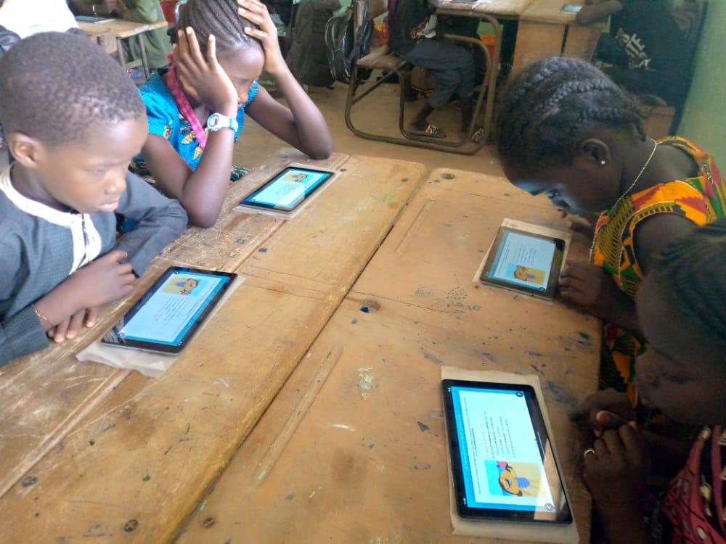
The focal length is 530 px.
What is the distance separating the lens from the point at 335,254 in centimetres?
119

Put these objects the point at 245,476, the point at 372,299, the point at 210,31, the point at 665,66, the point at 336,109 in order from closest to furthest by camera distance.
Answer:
the point at 245,476
the point at 372,299
the point at 210,31
the point at 665,66
the point at 336,109

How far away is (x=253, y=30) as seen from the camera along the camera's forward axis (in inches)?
55.5

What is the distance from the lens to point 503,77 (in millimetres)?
4133

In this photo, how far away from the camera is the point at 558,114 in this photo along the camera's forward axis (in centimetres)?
107

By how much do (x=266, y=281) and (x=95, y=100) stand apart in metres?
0.45

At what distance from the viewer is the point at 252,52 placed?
142 cm

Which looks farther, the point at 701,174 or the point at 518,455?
the point at 701,174

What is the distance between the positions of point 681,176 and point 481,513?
0.86 metres

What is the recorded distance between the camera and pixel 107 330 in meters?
0.95

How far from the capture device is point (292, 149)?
1816 mm

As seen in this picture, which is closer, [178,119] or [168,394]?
[168,394]

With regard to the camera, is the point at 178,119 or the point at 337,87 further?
the point at 337,87

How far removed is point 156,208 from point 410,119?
3413 millimetres

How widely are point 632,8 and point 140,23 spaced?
135 inches

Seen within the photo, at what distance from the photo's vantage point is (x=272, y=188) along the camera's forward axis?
1.48 meters

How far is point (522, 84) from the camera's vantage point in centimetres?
115

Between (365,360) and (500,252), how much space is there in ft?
1.63

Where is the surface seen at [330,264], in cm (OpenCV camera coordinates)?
(-7, -2, 116)

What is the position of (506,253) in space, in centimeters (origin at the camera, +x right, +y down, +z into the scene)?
(33, -4, 123)

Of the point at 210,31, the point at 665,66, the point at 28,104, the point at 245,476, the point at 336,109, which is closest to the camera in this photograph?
the point at 245,476

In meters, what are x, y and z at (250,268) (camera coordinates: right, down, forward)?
(-0.24, -0.01, 1.14)

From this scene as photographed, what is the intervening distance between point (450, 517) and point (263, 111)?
1.55 meters
